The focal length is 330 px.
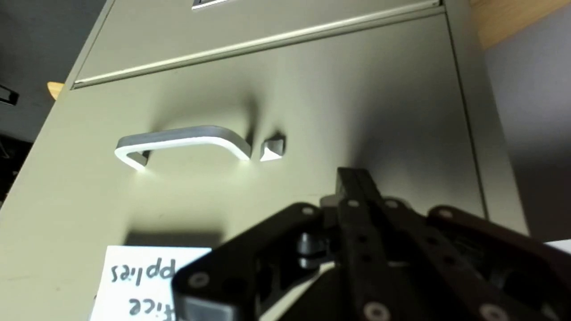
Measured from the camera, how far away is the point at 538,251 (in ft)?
0.314

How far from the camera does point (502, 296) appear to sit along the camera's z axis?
0.075m

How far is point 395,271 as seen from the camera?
0.093 metres

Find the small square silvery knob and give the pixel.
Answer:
[273, 149]

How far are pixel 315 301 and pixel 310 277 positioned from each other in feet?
0.153

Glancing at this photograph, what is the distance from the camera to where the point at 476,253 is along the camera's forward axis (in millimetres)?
107

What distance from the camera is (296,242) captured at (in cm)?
12.0

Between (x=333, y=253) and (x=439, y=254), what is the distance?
0.029m

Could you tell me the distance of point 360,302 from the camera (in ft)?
0.232

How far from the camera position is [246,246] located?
0.346 feet

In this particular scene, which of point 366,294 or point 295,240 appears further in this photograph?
point 295,240

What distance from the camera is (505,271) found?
0.327 feet

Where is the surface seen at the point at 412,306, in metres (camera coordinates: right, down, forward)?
(0.030, 0.035, 0.080)

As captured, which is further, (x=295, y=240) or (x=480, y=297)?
(x=295, y=240)

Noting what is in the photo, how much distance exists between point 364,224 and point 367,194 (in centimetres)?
3.6

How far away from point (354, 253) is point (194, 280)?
0.045m

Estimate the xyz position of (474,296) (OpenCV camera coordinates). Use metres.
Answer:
(0.041, 0.029, 0.071)

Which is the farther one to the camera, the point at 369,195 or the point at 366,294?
the point at 369,195
